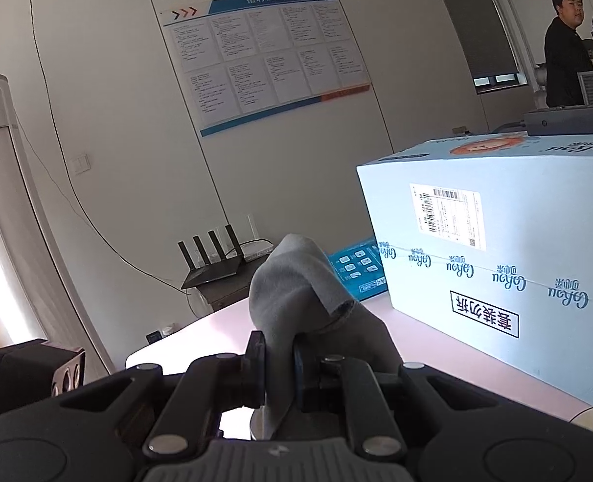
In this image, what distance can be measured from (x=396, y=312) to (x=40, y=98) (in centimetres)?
183.7

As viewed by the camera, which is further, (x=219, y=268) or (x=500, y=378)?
(x=219, y=268)

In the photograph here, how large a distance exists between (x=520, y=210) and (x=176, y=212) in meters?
1.662

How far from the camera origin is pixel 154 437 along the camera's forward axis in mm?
56

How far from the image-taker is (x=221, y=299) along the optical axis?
4.793 ft

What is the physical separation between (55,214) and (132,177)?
436 mm

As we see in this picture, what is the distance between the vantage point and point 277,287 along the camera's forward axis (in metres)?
0.149

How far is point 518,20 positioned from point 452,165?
4.098 metres

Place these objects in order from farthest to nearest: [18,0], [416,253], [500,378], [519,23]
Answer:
[519,23] → [18,0] → [416,253] → [500,378]

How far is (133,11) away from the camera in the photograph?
152.9 centimetres

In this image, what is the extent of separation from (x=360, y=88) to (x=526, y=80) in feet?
7.877

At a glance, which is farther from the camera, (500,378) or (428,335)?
(428,335)

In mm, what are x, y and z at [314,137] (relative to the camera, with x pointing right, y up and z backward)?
(111, 604, -2066)

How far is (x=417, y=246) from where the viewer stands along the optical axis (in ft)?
1.753

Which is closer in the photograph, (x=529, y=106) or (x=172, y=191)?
(x=172, y=191)

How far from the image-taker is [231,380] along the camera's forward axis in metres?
0.095

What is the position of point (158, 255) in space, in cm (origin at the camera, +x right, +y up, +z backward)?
(-69.0, -6.9, -173.4)

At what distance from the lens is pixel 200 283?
1.586 metres

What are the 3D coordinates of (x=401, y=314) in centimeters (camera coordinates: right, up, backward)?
(19.4, -13.5, -64.4)

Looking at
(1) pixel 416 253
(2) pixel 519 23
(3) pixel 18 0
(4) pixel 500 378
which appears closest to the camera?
(4) pixel 500 378

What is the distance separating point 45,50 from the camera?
1.353 m

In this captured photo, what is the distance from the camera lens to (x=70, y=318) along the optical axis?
1191mm

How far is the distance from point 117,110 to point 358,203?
4.899 ft
